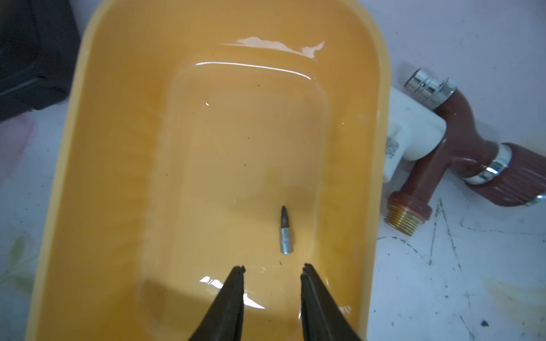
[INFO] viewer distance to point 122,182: 13.1 centimeters.
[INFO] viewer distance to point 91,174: 11.1 centimeters.
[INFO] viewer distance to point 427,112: 12.7 centimeters.
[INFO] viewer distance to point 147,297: 15.4 centimeters.
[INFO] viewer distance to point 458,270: 15.2 centimeters.
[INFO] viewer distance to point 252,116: 16.0 centimeters.
